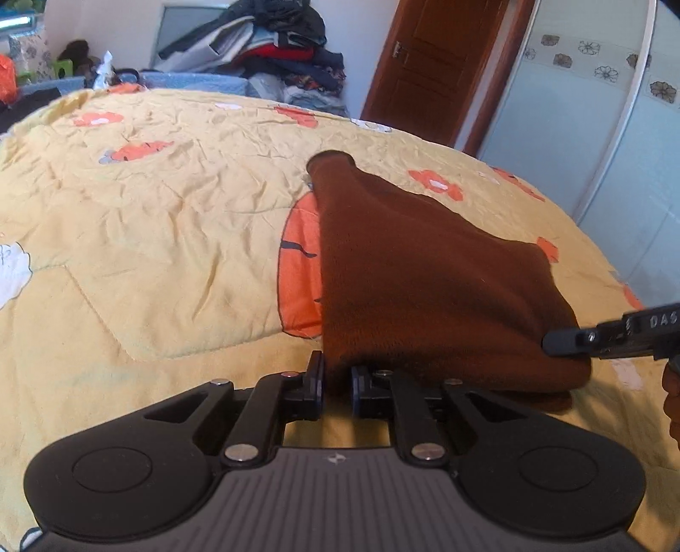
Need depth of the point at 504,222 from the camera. The camera depth at the point at 504,222 is 445 mm.
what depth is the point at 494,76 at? In this image, the depth of the point at 494,76 is roughly 1279 mm.
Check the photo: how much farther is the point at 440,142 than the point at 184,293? The point at 440,142 is farther from the camera than the point at 184,293 by 2420 mm.
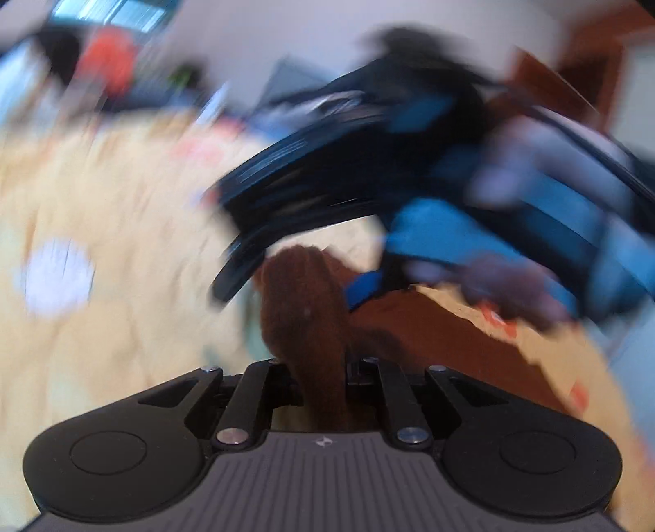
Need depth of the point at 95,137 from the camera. The camera depth at the point at 95,137 is 360 mm.
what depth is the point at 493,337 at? In this image, the depth of the point at 493,337 is roughly 371 mm.
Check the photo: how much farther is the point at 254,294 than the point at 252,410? The point at 254,294 is farther from the camera than the point at 252,410 by 179 mm.
